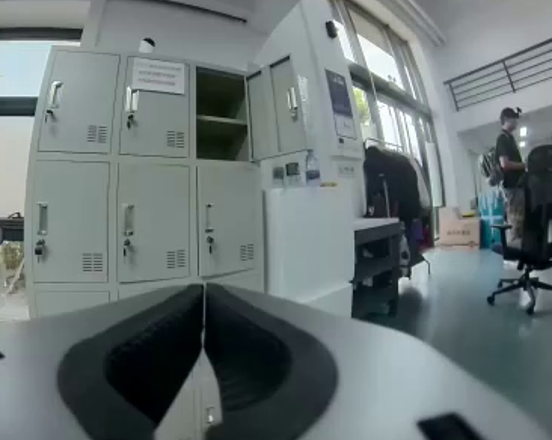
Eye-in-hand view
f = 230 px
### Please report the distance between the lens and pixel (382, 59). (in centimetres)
Approx. 349.4 cm.

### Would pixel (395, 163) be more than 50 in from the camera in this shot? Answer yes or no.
Yes.

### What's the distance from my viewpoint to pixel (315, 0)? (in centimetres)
Approx. 201.3 cm.

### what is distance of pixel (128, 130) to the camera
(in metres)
Approx. 0.642 m.

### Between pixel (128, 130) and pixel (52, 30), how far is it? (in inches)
Approx. 55.0 in.

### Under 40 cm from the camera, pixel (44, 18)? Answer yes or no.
No.

